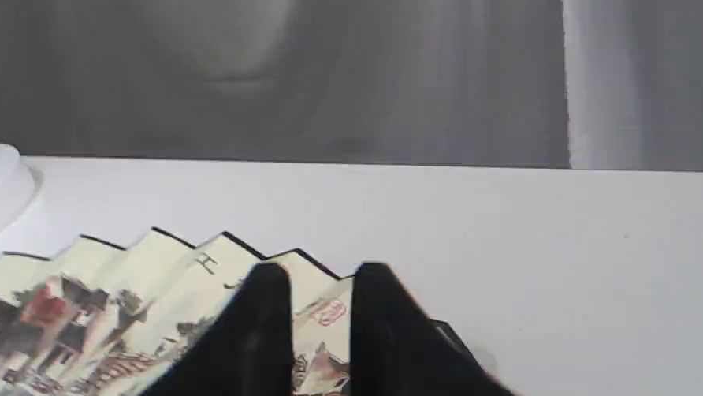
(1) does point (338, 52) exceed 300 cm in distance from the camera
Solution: no
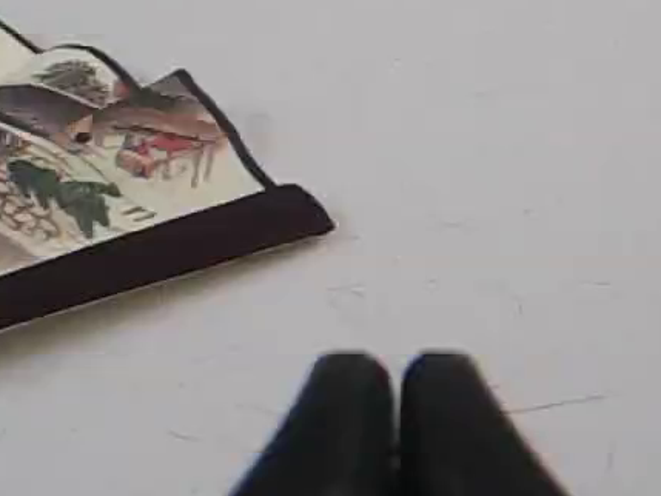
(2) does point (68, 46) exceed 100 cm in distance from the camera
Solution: no
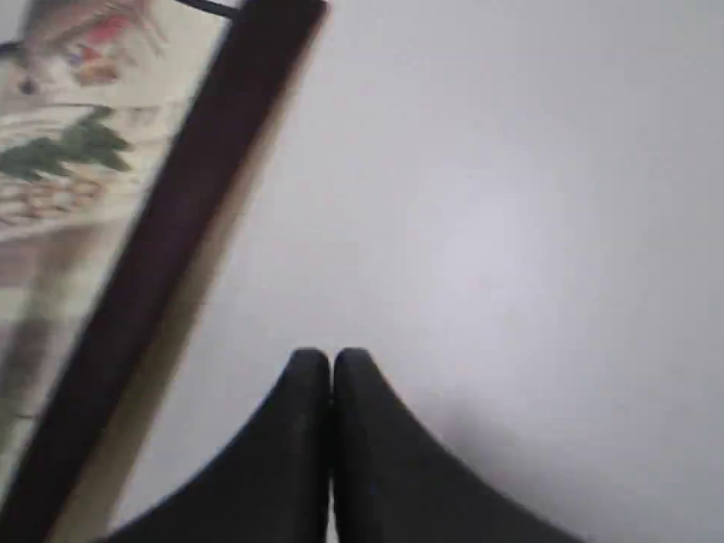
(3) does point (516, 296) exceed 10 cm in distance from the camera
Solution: yes
